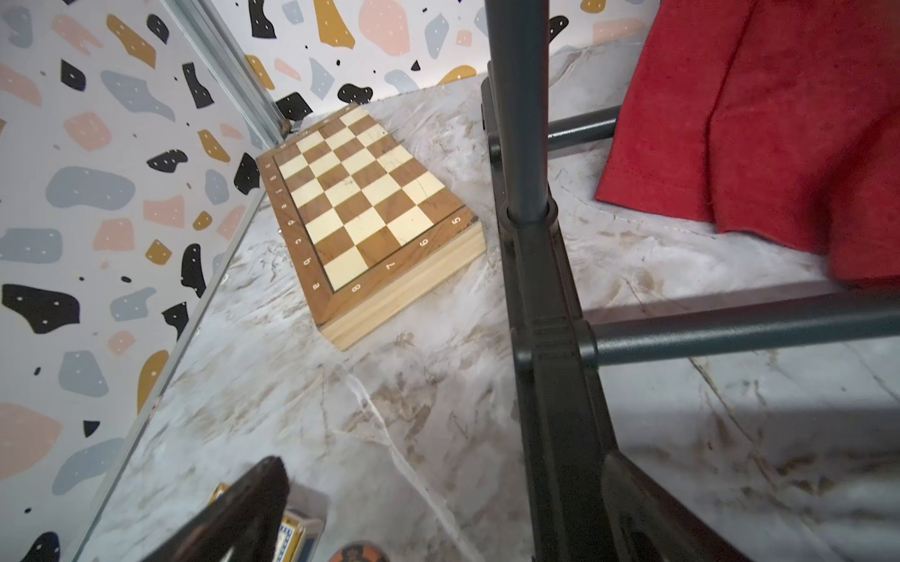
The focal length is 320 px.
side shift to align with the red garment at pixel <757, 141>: right: 19.0 cm
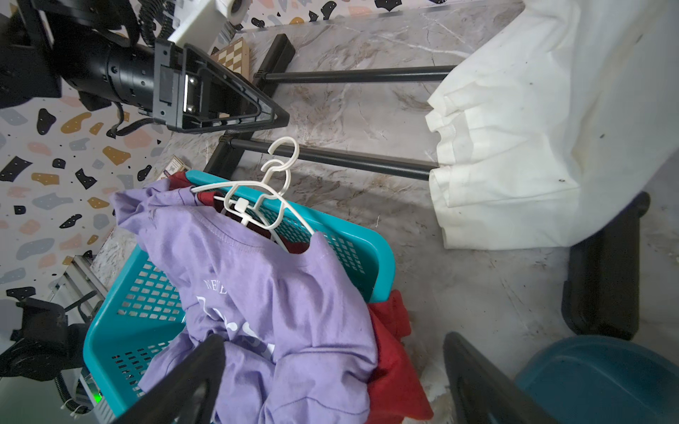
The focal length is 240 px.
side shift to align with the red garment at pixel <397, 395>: right: 4.1 cm
